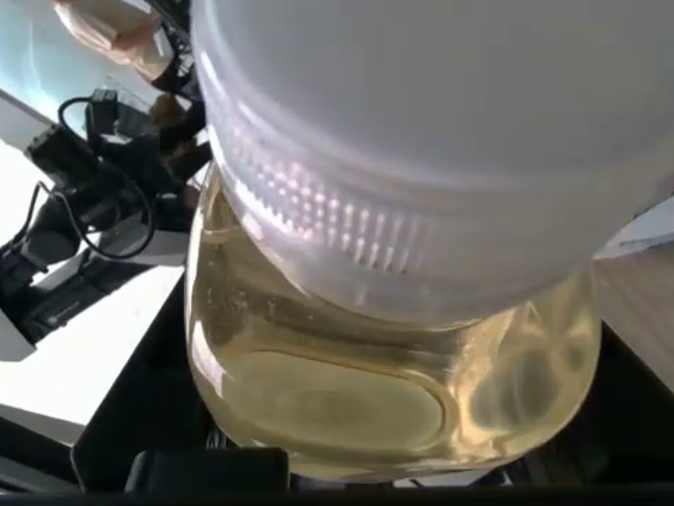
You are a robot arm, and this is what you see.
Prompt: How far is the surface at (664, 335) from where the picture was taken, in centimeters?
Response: Somewhere near 40.3 cm.

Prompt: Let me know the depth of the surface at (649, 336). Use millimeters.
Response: 411 mm, roughly.

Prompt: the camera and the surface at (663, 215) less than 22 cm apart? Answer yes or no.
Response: No

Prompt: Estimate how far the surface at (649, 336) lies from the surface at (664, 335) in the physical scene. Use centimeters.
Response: Straight line: 1.1 cm.

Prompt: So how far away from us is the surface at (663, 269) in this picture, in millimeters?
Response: Looks like 432 mm.

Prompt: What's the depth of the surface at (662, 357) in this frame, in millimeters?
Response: Roughly 397 mm from the viewpoint.

